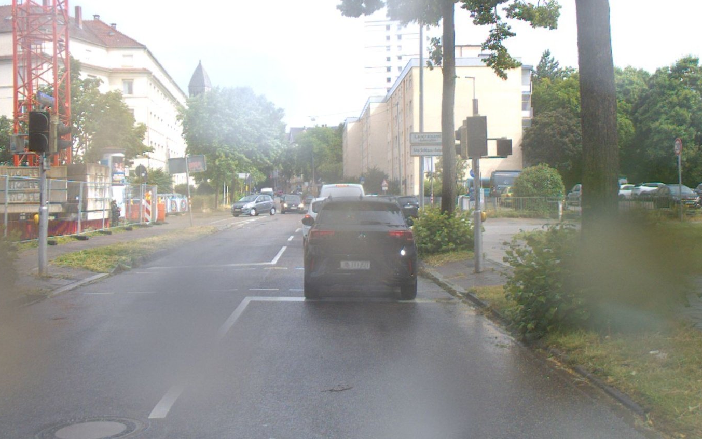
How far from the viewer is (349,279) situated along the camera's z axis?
1237cm

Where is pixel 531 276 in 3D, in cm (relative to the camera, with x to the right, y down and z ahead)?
(196, 59, 915)

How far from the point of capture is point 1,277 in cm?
1306

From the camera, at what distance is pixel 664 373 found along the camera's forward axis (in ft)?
22.3

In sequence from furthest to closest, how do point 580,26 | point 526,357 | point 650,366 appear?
point 580,26
point 526,357
point 650,366

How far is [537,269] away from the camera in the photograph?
9.28m

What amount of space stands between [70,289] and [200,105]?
202 feet

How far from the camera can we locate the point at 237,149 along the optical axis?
74832 mm

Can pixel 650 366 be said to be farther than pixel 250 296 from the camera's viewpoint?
No

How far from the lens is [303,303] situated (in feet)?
40.9

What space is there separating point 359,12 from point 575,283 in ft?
47.5

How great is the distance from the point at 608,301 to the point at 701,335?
3.02ft

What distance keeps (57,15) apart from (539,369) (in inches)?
1415

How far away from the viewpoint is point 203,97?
74392 millimetres

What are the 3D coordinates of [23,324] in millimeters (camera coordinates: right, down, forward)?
(-4331, 1316, 11066)

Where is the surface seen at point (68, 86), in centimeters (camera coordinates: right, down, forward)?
(-1374, -618, 4054)

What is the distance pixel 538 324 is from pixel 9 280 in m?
8.48

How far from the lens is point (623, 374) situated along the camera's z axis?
22.9 ft

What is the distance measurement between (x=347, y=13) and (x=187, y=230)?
15.8m

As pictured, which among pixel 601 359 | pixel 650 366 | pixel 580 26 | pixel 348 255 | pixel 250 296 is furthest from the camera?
pixel 250 296

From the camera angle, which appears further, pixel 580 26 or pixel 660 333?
pixel 580 26

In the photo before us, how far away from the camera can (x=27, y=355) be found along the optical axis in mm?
8636
